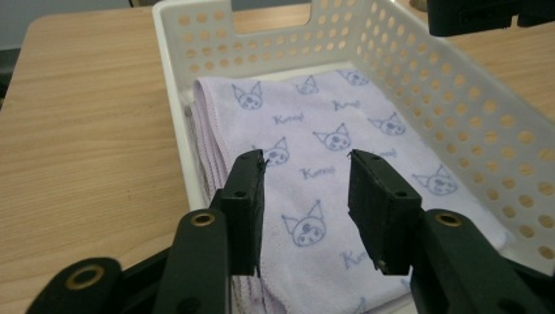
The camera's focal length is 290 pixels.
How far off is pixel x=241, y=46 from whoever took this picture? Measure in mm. 277 mm
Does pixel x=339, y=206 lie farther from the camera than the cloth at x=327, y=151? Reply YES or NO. NO
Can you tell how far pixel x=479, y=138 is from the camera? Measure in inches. 8.1 in
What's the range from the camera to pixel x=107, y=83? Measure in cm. 29.1 cm
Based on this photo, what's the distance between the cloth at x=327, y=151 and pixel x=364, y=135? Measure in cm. 3.8 cm
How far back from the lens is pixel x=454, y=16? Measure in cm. 15.8 cm
